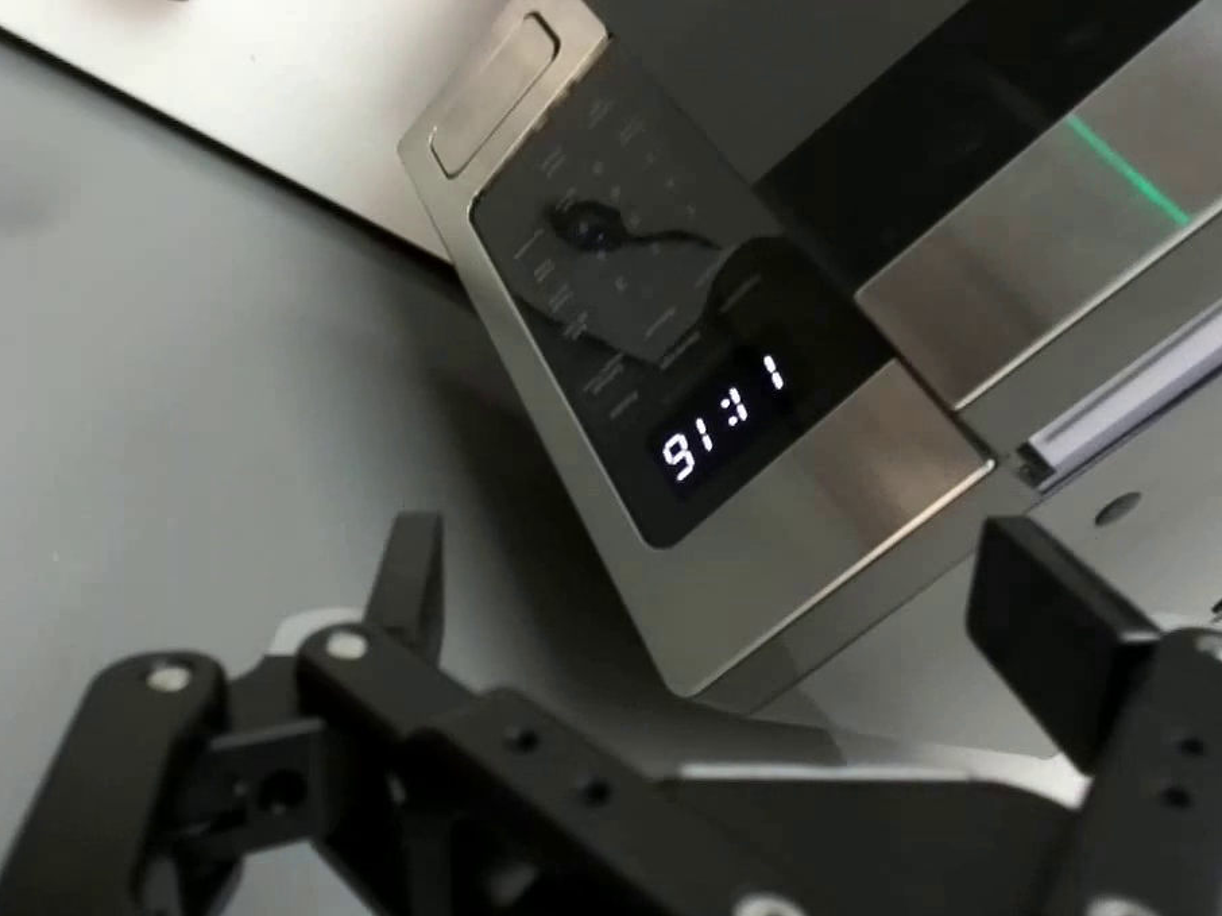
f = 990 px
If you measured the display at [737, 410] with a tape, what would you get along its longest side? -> ~0.045 m.
